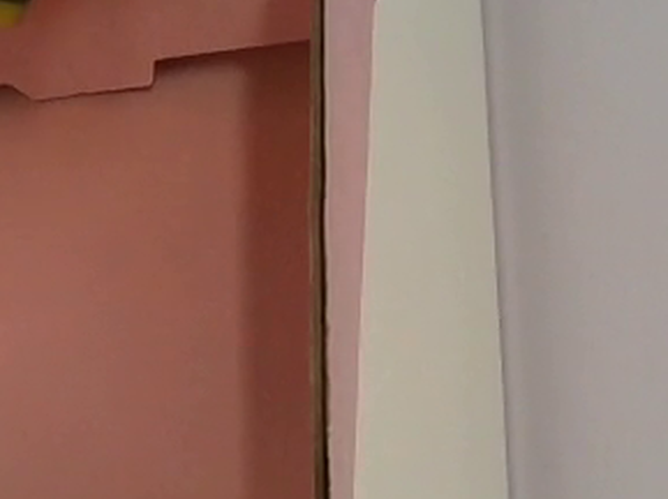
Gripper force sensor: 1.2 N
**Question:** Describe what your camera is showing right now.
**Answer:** It's a close view of flat, card-like surfaces, with reddish-pink on the left, a thin dark brown edge down the middle, and a cream strip beside a pale grey area on the right.

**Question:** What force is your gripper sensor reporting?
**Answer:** It reads 1.2 N.

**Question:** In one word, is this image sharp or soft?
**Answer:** Soft

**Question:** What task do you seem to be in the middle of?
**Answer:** The task isn't clear from this view, as only flat card-like surfaces are visible.

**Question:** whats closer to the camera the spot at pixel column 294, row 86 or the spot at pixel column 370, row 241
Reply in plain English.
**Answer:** The spot at pixel column 294, row 86 is the nearer one.

